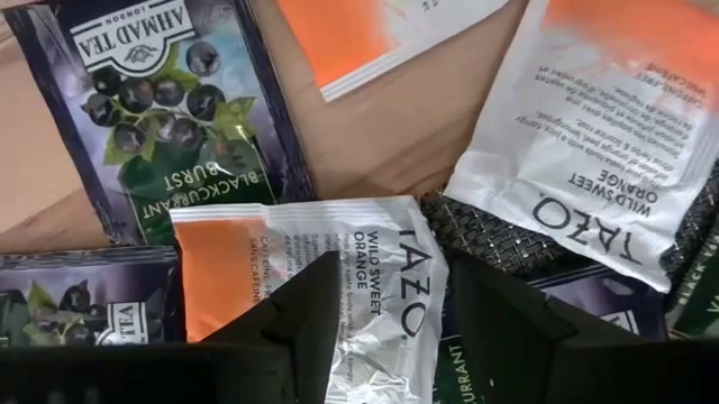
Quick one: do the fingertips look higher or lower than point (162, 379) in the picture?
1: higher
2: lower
1
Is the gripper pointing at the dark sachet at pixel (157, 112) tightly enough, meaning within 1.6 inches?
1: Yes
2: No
2
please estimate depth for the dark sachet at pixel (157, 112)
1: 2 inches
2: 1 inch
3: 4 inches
3
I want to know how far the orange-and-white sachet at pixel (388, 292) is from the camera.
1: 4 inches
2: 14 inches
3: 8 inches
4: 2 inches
1
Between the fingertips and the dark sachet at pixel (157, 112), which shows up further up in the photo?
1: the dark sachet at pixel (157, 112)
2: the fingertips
1
